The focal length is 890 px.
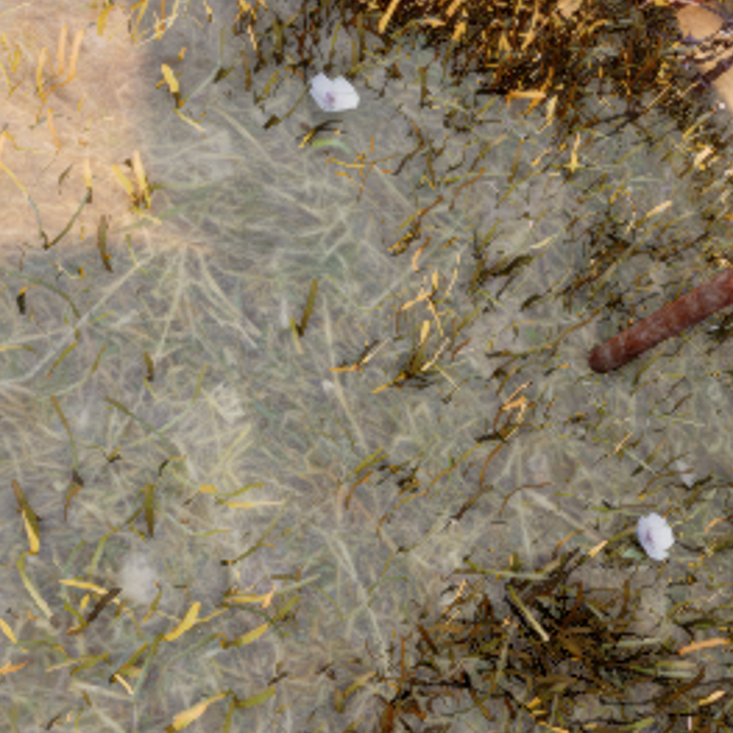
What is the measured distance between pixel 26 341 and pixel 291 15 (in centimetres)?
260

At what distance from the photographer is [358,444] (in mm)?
4136

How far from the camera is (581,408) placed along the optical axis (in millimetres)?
4782

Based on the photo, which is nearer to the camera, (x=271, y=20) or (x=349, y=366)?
(x=349, y=366)

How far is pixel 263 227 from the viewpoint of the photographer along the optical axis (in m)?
4.49

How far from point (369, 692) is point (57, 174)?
2687 millimetres

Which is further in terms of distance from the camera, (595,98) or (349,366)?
(595,98)

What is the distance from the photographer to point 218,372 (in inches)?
160

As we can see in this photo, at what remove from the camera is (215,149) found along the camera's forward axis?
4632 mm

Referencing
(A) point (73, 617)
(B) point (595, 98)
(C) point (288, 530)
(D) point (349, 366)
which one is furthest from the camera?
(B) point (595, 98)

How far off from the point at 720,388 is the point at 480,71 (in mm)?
2531

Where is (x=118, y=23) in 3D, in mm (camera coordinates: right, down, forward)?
(-1235, -1759, 4720)

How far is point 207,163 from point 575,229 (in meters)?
2.29

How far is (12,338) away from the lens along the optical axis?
3844 millimetres

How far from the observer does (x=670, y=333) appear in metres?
4.48

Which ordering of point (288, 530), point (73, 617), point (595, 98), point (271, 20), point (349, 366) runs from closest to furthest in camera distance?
point (73, 617)
point (288, 530)
point (349, 366)
point (271, 20)
point (595, 98)

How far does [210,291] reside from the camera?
4.23 m

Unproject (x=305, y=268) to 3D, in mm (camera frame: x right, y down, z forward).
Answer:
(-278, -488, 4467)

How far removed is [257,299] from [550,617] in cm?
199

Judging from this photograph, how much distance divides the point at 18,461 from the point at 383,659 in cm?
164

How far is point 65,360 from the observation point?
12.7 ft

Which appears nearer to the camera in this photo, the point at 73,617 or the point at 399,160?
the point at 73,617

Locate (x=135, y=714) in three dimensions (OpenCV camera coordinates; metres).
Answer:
(-0.79, 1.22, 3.30)
